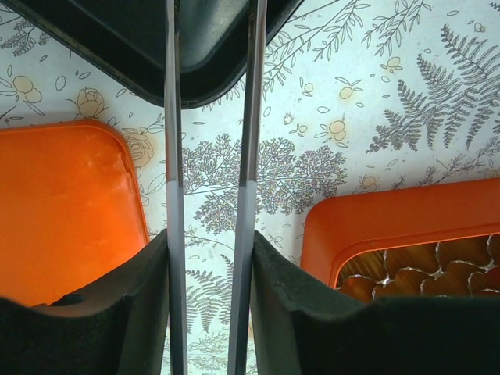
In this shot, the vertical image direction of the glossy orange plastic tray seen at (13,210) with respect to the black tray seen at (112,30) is down.
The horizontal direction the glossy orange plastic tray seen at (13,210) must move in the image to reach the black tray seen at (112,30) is right.
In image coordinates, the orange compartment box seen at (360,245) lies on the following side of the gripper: right.
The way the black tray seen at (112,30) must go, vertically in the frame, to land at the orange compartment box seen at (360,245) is down.
